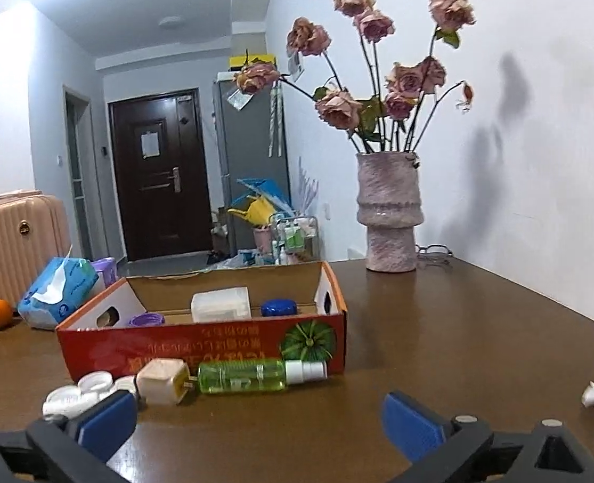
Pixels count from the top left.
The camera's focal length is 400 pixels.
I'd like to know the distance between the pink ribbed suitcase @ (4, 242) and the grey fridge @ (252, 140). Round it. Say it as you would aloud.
Two hundred seventy-nine centimetres
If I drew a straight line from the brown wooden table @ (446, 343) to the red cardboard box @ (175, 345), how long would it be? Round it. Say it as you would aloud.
Thirty-three centimetres
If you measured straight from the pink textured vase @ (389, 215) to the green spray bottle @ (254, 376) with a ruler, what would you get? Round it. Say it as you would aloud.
Forty-eight centimetres
